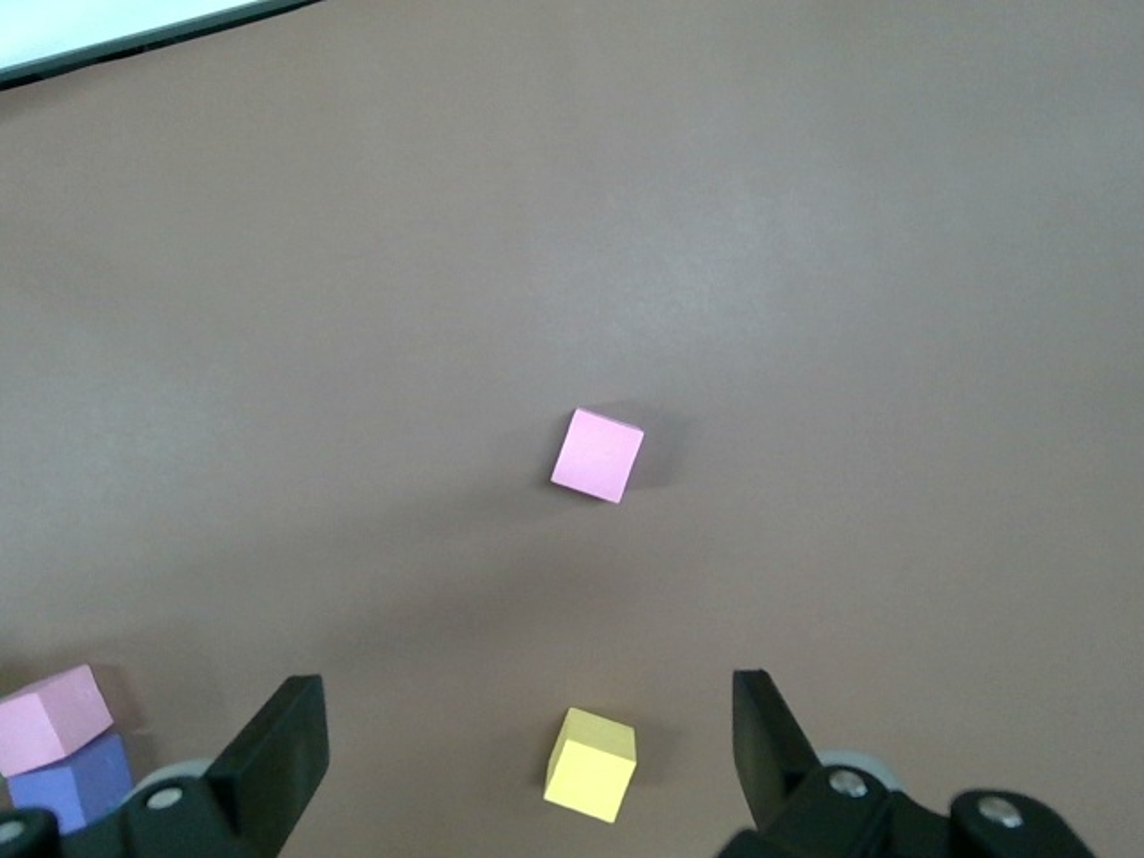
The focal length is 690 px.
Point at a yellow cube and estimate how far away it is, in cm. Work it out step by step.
Position in the image: (590, 764)
Edges: (553, 751), (630, 779)
Apparent span = sqrt((630 - 553)^2 + (779 - 751)^2) = 82 px
True span: about 6.9 cm
Distance = focal length * true span / apparent span = 690 * 6.9 / 82 = 58.1 cm
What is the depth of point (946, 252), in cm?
59.5
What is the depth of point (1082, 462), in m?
0.608
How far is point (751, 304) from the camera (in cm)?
60.5
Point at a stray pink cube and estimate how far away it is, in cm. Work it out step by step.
Position in the image: (599, 456)
Edges: (583, 494), (610, 418)
Apparent span = sqrt((610 - 583)^2 + (494 - 418)^2) = 81 px
True span: about 6.6 cm
Distance = focal length * true span / apparent span = 690 * 6.6 / 81 = 56.2 cm
